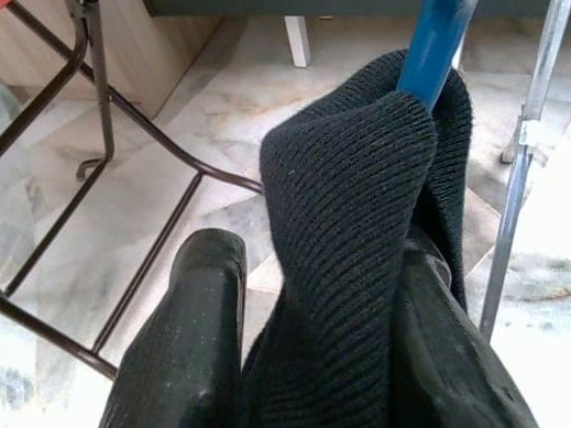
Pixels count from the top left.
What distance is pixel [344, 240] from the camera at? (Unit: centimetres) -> Roughly 6.4 cm from the viewpoint.
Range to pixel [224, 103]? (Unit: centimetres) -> Close to 117.2 cm.
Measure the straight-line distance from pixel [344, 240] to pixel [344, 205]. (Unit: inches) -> That's roughly 0.2 in.
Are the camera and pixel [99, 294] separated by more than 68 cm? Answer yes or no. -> yes
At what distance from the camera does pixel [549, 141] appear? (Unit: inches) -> Estimated at 36.0 in.
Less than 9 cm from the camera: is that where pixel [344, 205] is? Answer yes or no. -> yes
